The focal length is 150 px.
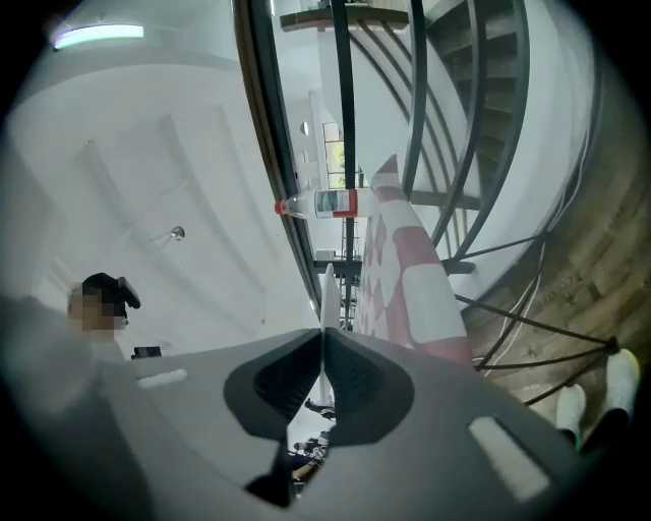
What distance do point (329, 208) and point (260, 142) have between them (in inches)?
10.95

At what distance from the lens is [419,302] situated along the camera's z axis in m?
0.13

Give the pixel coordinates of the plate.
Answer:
(329, 294)

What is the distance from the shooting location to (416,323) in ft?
0.41

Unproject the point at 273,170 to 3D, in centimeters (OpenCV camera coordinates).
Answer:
(-16.1, -25.7, 41.4)

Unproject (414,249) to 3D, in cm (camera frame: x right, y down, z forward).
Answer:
(10.6, -0.8, 17.2)

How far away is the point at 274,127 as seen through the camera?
32.9cm

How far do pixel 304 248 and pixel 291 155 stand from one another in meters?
0.37

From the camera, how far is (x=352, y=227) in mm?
579

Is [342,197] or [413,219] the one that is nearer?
[413,219]

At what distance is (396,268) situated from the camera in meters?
0.19

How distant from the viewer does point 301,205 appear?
0.35m

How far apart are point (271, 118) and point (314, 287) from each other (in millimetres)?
799

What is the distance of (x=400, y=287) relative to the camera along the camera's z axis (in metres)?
0.17

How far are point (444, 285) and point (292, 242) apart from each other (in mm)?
566

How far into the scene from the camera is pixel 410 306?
140mm

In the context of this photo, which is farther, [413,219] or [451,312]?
[413,219]
